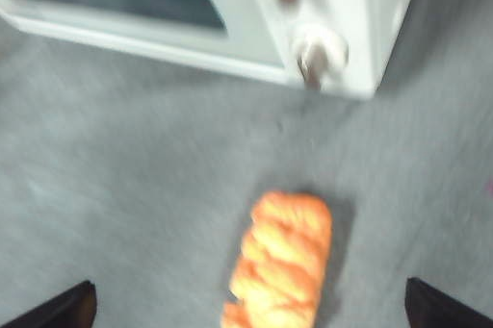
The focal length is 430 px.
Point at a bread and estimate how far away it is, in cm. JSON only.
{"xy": [278, 271], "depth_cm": 27.4}
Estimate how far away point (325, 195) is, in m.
0.318
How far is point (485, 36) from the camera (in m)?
0.317
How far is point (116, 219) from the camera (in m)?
0.362
